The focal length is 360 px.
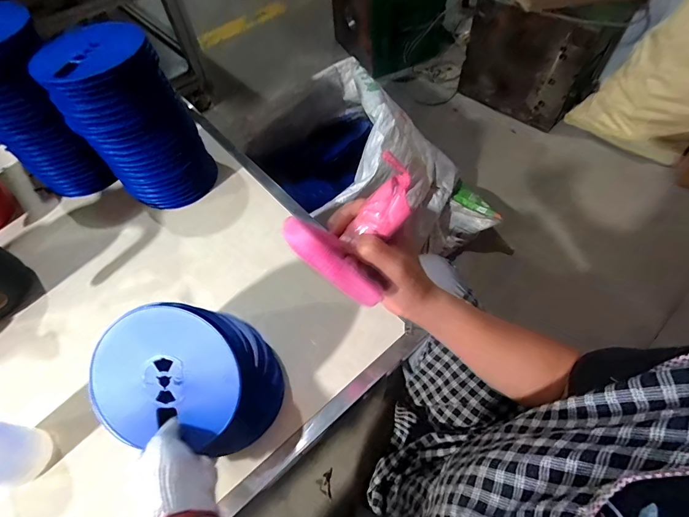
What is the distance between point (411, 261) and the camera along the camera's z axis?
0.350m

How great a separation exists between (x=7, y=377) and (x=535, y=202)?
1513 mm

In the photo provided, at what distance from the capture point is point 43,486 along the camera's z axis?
0.476 m

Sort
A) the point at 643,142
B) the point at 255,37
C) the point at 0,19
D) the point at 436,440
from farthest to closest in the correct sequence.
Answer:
1. the point at 255,37
2. the point at 643,142
3. the point at 0,19
4. the point at 436,440

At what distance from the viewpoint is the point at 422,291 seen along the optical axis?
1.169ft

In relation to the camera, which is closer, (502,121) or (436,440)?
(436,440)

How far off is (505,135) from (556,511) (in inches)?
57.47

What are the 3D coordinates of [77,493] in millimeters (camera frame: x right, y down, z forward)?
(-357, 314, 475)

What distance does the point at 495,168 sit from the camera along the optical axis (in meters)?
1.503

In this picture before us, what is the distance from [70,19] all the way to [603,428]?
2209mm

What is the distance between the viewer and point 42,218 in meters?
0.734

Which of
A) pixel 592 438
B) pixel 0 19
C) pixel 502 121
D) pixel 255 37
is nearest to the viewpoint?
pixel 592 438

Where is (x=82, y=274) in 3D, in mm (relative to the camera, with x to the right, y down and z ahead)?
(-488, 29, 662)

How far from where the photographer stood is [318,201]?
102.4cm

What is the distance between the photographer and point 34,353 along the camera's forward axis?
1.893ft

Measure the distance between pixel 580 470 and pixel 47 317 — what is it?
772mm

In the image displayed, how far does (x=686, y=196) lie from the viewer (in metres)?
1.229

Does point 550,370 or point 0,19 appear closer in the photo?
point 550,370

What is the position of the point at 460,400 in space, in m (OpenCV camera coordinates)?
(0.176, 0.215, 0.537)

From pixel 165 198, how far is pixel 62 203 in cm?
23.0

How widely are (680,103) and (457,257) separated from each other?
879mm

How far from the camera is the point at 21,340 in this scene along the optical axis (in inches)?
23.29

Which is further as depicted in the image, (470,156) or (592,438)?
(470,156)
